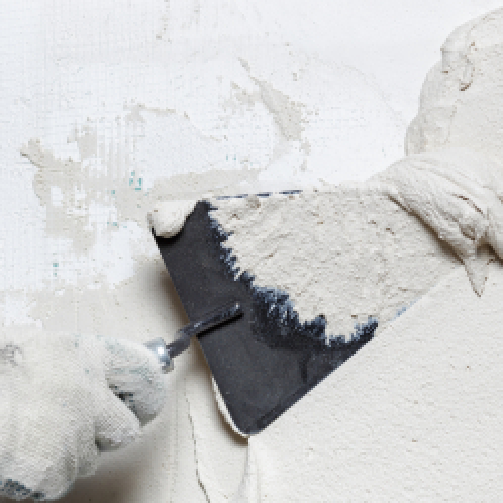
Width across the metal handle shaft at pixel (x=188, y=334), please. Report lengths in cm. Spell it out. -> One centimetre.
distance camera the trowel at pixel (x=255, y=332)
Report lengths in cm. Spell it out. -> Sixty centimetres.
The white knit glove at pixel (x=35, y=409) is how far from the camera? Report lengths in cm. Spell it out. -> Fifty-four centimetres.
